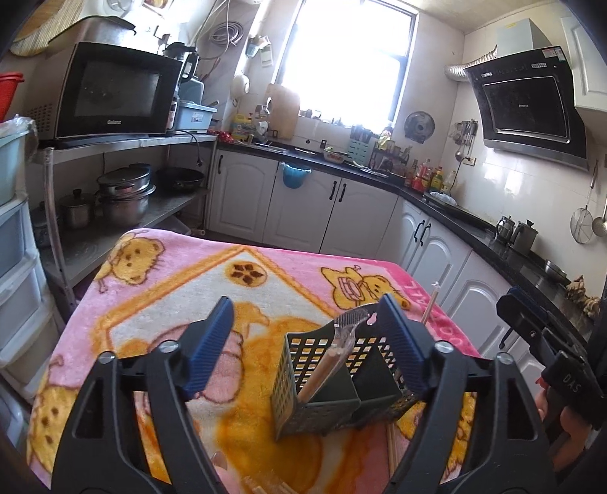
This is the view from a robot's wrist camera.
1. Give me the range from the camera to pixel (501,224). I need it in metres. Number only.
0.90
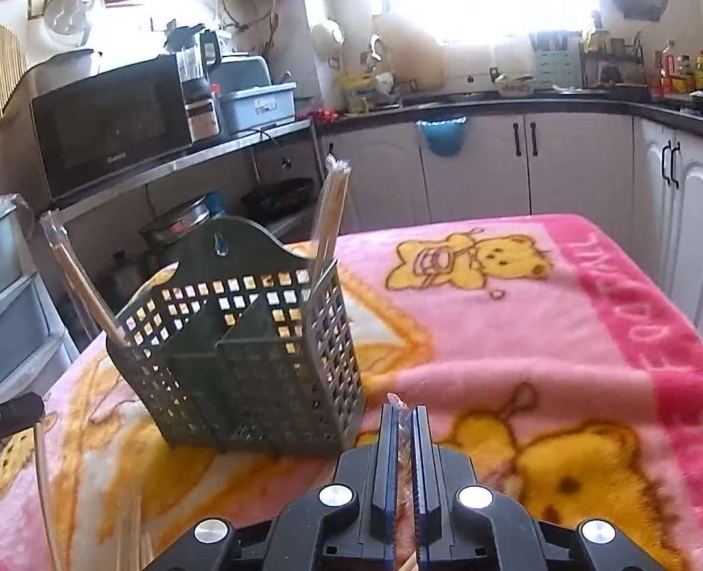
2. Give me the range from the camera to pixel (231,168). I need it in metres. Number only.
1.69
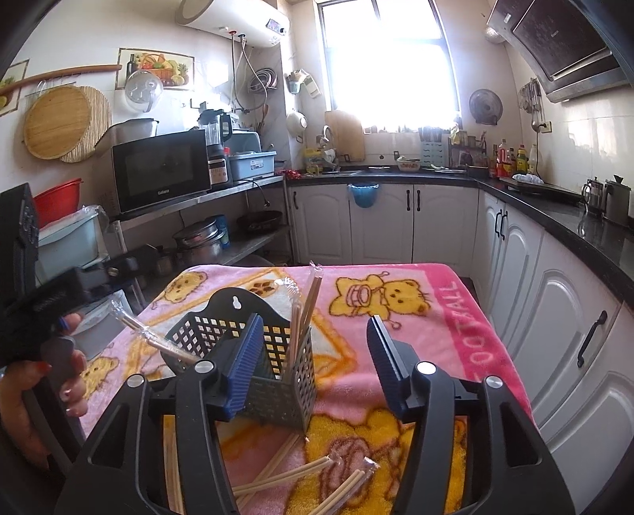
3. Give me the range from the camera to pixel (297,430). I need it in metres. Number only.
0.24
